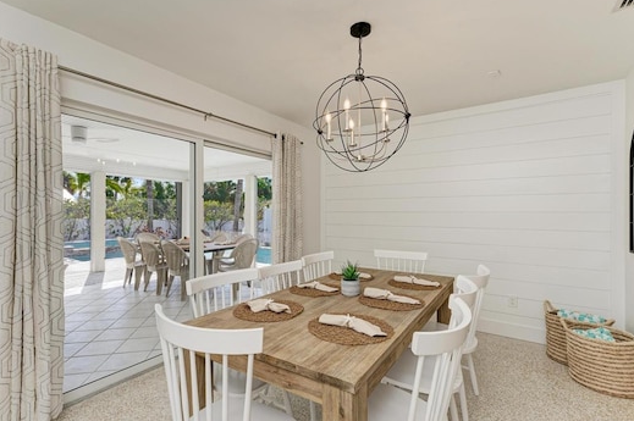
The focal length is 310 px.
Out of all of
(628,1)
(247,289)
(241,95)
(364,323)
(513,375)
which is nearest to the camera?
(364,323)

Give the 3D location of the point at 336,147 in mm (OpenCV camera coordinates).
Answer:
(285, -955, 4773)

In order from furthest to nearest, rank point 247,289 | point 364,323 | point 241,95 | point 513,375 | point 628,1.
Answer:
point 247,289, point 241,95, point 513,375, point 628,1, point 364,323

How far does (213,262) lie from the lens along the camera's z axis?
3.48m

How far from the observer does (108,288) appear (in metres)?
2.66

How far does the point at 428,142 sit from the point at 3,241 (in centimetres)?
396

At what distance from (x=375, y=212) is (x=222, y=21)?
9.62 feet

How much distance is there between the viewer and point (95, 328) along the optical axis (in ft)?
8.78

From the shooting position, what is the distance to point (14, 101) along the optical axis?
1746 millimetres

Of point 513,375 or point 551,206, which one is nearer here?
point 513,375

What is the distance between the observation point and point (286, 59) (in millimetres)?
2480

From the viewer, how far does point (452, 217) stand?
3.75 metres

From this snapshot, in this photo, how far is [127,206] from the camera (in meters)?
2.67

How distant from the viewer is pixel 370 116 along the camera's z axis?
4.09 m

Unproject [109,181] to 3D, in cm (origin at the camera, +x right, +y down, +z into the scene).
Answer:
(-171, -24, 252)

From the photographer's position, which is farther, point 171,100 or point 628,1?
point 171,100

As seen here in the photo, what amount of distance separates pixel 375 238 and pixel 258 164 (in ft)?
5.99

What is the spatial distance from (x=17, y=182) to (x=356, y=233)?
3535mm

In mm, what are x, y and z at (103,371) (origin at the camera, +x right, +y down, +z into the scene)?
(-1681, 1267, 2395)

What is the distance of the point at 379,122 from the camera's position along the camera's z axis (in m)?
4.32

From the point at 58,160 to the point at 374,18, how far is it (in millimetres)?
2163

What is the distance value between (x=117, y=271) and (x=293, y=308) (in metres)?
1.81
